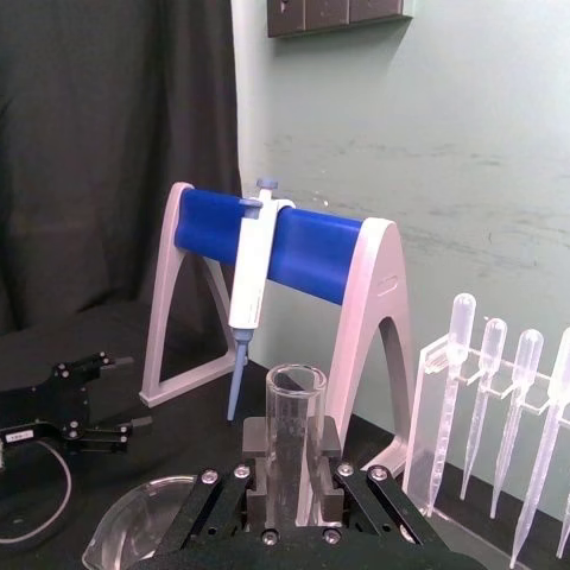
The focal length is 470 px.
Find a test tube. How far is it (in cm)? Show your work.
Location: (299, 444)
Endpoints: (267, 446), (320, 446)
Apparent size = 320 - 267 = 53 px
Actual size ≈ 1.6 cm
Distance = focal length × actual size / apparent size = 470 × 1.6 / 53 = 14.2 cm
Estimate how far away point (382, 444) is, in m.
0.533
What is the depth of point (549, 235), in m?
0.629
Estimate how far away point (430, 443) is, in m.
0.378
